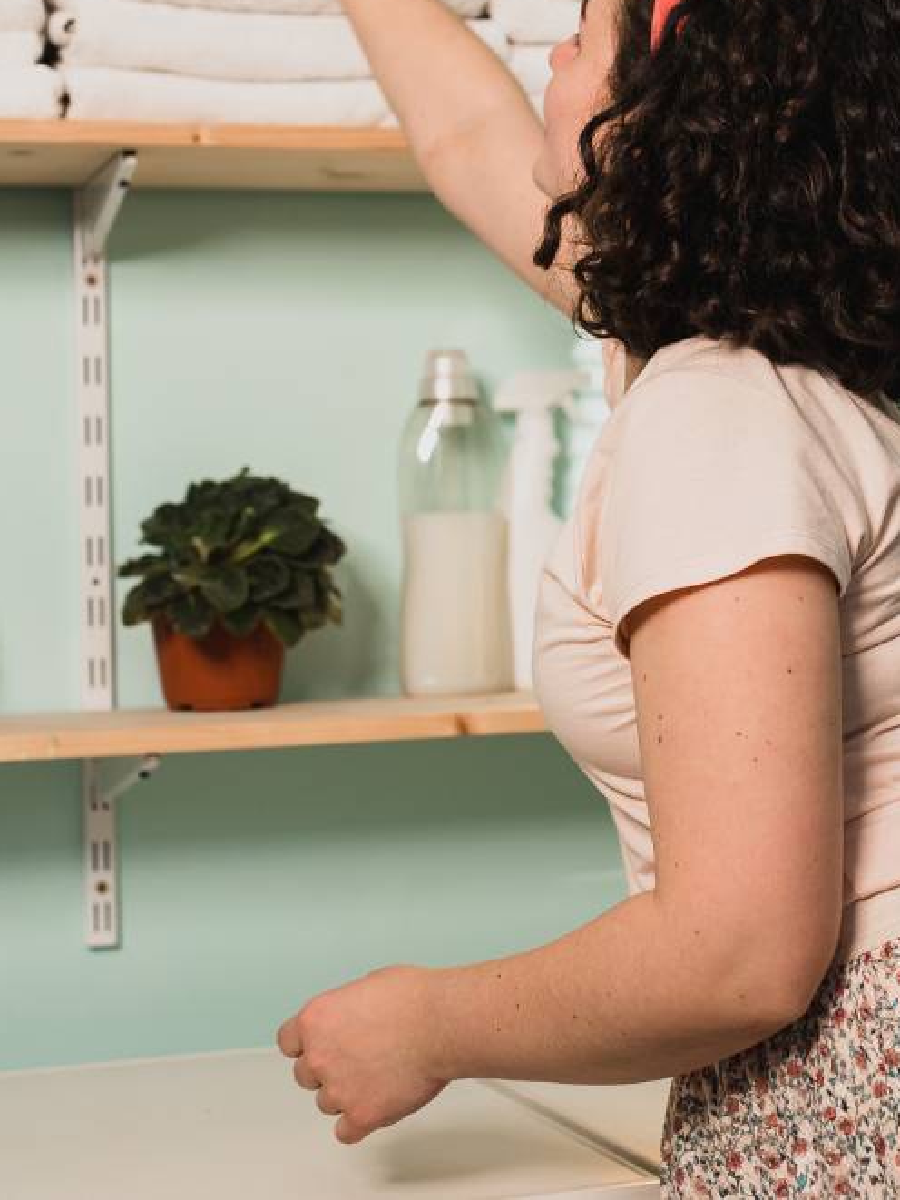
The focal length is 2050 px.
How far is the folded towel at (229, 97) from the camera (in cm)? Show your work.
Edge pixels: (65, 93), (387, 105)
True size ≈ 26.7 cm
Size in pixels = √((387 − 65)² + (105 − 93)²) = 322 px
Depth = focal length × true size ÷ size in pixels = 2050 × 26.7 ÷ 322 = 170.0 cm
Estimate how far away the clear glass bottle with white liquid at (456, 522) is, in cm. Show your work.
Edge pixels: (453, 350), (458, 694)
True size ≈ 30.2 cm
Size in pixels = √((458 − 453)² + (694 − 350)²) = 344 px
Depth = focal length × true size ÷ size in pixels = 2050 × 30.2 ÷ 344 = 180.0 cm
